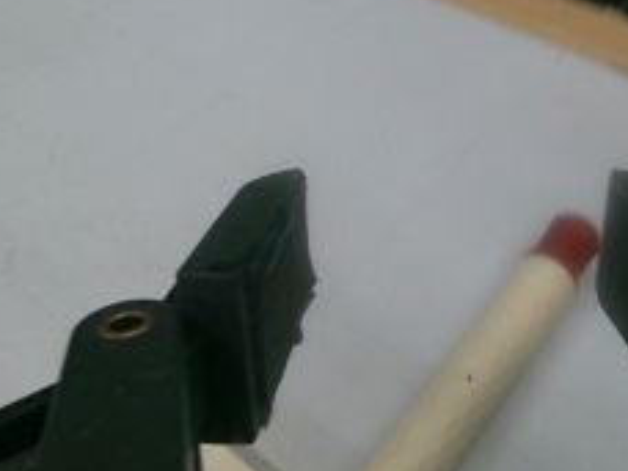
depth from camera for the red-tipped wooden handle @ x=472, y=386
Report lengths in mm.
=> 188 mm.
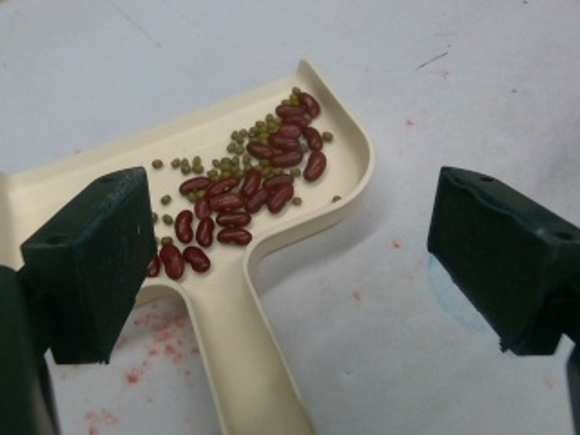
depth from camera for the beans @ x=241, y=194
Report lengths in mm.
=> 187 mm.
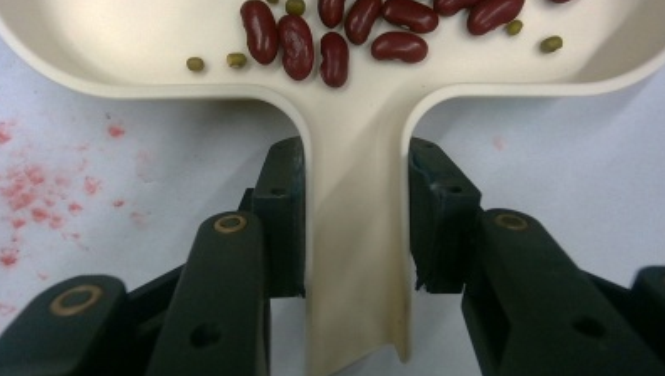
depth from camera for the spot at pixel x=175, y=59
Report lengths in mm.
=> 98 mm.
